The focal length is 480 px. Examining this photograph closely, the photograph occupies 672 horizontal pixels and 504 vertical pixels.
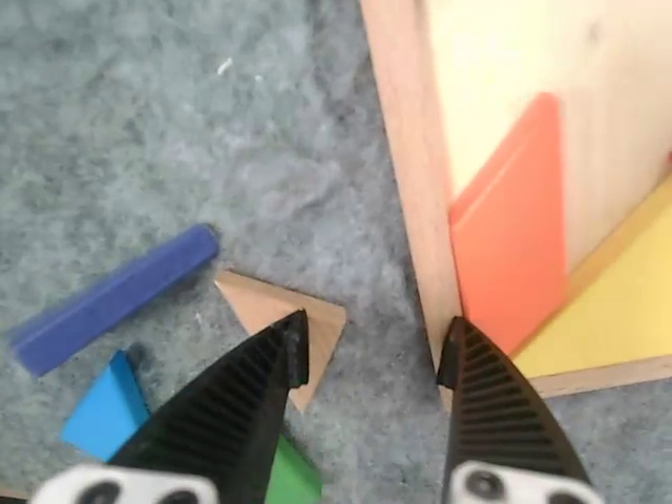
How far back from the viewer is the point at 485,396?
0.308ft

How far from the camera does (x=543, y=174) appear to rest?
4.17 inches

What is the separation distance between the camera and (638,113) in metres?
0.104

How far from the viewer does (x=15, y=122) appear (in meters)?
0.107

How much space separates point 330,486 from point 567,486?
10.5 centimetres

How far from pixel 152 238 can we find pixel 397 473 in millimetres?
107

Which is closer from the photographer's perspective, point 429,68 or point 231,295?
point 429,68

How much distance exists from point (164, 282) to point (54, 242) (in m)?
0.034

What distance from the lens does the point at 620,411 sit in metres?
0.147

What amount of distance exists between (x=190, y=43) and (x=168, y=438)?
0.077m

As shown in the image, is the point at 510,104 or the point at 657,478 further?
the point at 657,478

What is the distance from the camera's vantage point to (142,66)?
0.102 meters

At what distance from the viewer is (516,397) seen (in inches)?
3.66

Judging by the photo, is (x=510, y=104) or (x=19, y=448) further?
(x=19, y=448)

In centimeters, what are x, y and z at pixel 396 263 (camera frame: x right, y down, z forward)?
(1.7, 0.4, 12.2)

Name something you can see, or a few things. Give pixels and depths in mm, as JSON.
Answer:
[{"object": "dark blue parallelogram", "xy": [110, 299], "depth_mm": 103}, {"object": "tan triangle", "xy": [316, 316], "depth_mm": 121}, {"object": "light blue triangle", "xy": [98, 413], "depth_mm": 132}]

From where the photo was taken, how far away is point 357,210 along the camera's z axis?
4.56 inches

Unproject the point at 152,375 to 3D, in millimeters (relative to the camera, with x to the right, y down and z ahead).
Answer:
(-51, 37, 138)
